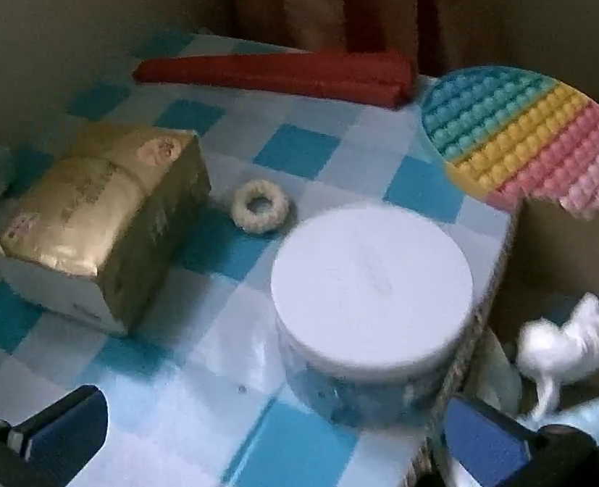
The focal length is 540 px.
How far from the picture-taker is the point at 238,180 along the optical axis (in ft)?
1.32

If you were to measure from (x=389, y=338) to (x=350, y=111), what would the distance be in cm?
27.2

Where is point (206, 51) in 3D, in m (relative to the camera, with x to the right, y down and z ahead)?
(-0.095, -0.201, 0.534)

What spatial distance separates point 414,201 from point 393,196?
0.02 meters

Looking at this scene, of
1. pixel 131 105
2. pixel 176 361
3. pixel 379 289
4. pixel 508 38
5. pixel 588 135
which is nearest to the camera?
pixel 379 289

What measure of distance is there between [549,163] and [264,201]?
0.23 m

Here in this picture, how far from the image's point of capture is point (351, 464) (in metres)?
0.26

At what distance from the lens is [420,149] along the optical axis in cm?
41.9

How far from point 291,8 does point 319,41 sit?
51mm

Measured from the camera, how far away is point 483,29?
2.954 feet

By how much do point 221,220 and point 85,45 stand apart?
267mm

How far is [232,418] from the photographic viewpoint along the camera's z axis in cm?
28.0

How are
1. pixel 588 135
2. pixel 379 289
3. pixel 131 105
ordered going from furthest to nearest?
1. pixel 131 105
2. pixel 588 135
3. pixel 379 289

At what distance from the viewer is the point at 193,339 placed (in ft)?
1.03

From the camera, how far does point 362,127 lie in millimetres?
439

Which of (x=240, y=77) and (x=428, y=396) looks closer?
(x=428, y=396)

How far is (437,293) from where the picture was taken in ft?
0.81

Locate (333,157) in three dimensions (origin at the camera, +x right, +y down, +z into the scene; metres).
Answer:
(0.026, -0.067, 0.415)

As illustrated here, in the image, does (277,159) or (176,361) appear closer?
(176,361)

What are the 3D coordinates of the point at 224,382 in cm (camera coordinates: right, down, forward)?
(-4.2, 7.8, 29.5)

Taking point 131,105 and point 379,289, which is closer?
point 379,289

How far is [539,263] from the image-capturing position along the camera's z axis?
12.04 inches

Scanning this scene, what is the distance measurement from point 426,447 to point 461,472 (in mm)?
21
